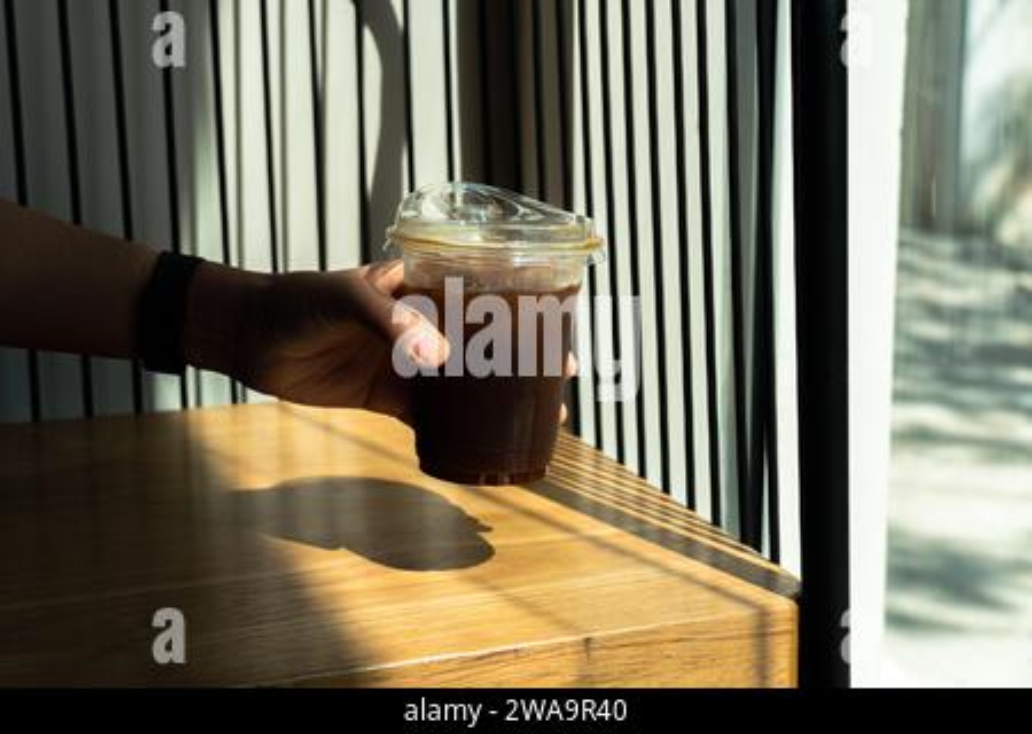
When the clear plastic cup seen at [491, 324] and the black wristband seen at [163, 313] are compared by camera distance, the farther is the black wristband.
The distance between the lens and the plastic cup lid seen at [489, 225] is 0.939 m.
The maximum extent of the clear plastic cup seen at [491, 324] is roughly 0.130 m.
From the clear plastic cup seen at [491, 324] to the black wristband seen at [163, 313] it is 0.225 m.
